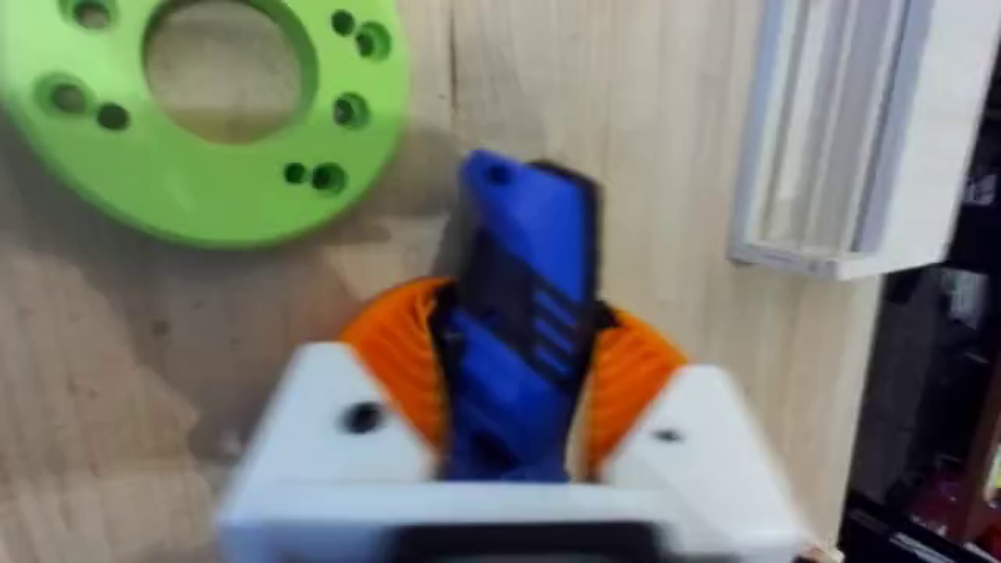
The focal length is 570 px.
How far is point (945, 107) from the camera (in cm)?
25.6
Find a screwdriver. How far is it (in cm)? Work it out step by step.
Pixel: (516, 313)
Opposite edges: (442, 310), (593, 336)
Span in pixels = sqrt((593 - 442)**2 + (336 - 310)**2) = 153 px
Physical span ~ 4.7 cm
Distance = focal length * physical span / span in pixels = 570 * 4.7 / 153 = 17.5 cm
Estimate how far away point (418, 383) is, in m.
0.158
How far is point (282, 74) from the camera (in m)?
0.152
